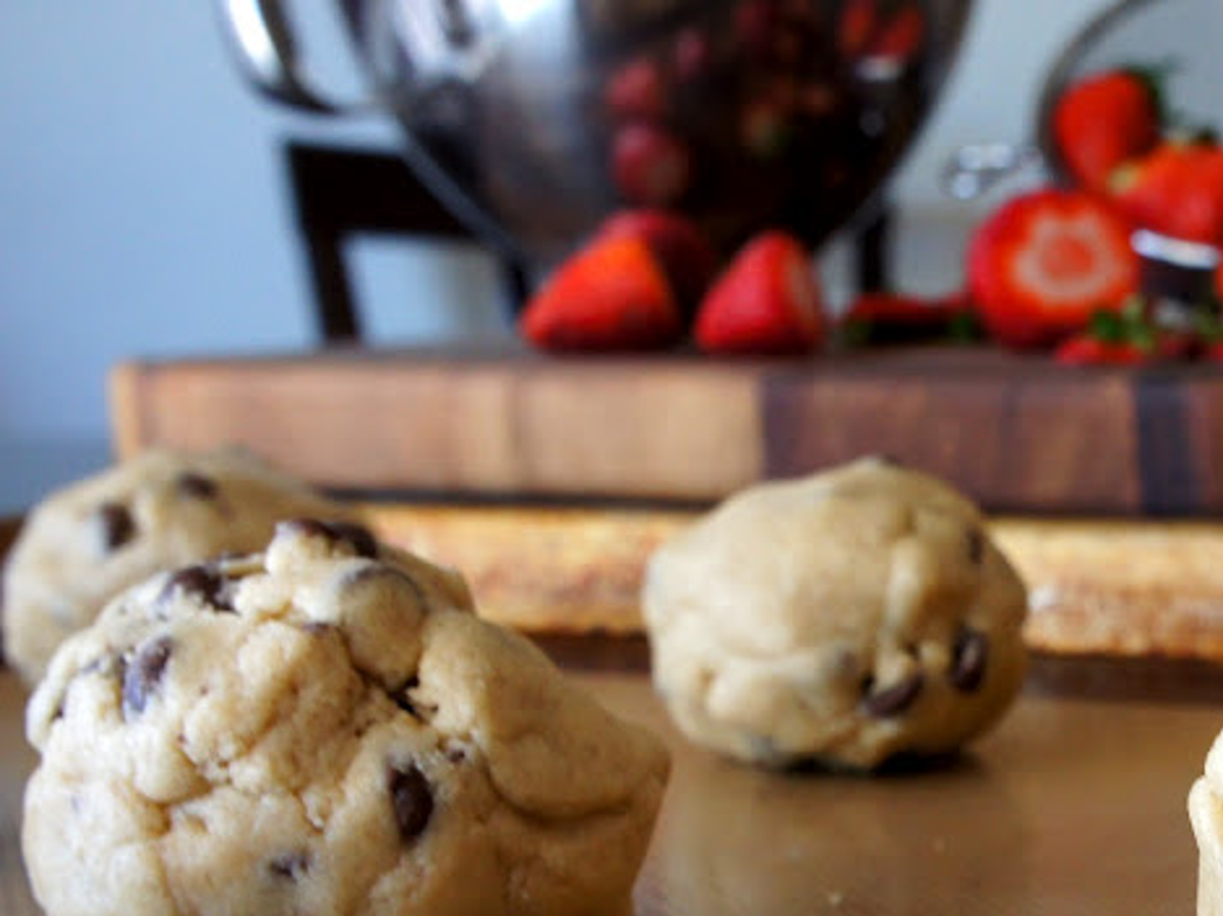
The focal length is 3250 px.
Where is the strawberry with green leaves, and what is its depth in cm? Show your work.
Pixel: (1049, 264)
Edge pixels: (976, 306), (1127, 223)
Span in pixels = sqrt((1127 - 976)**2 + (306 - 223)**2) = 172 px
Physical span ~ 3.4 cm
Depth = focal length * physical span / span in pixels = 3250 * 3.4 / 172 = 64.2 cm
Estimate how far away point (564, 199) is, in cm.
70.5
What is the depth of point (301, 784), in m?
0.402
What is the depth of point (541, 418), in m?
0.592
